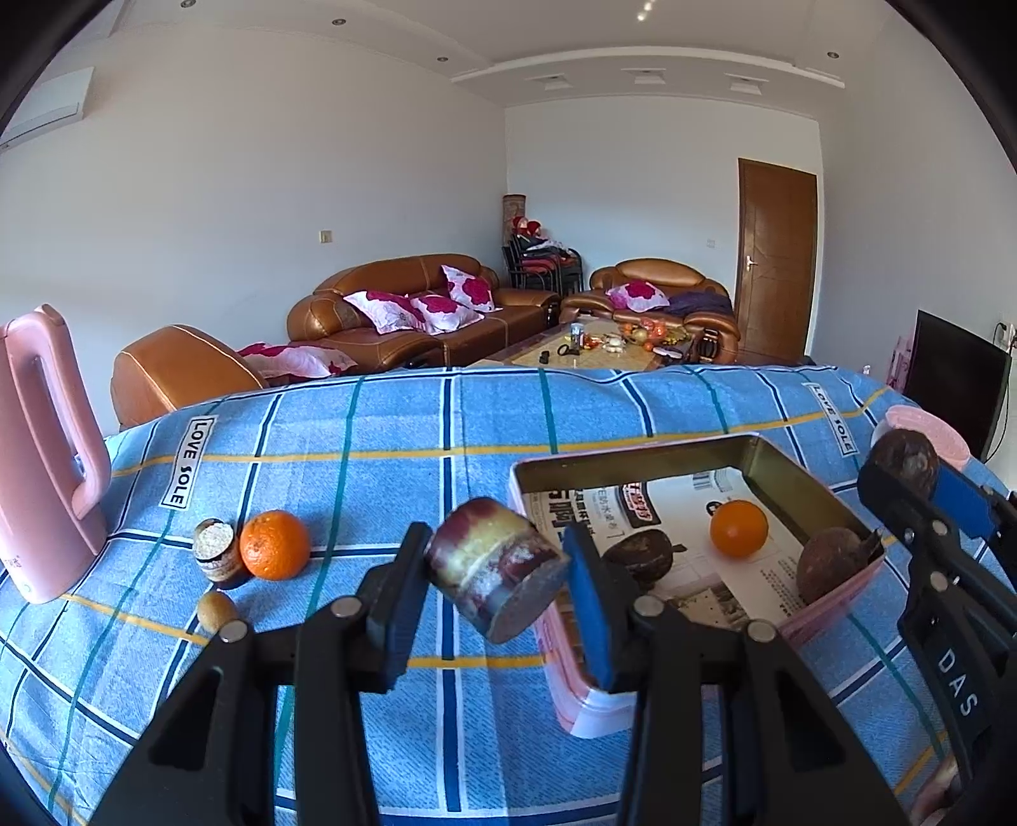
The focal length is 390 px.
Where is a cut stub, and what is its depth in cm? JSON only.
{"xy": [489, 560], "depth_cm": 9.2}
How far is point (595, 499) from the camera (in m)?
0.25
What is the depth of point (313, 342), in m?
2.02
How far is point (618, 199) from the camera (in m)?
3.43
